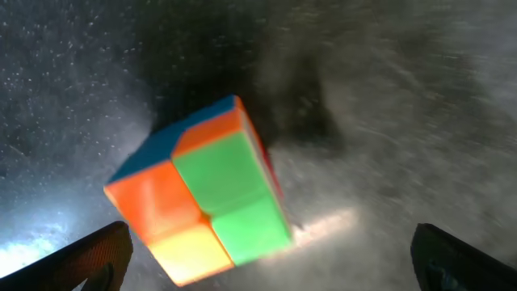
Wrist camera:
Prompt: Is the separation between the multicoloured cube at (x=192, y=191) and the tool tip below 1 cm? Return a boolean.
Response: false

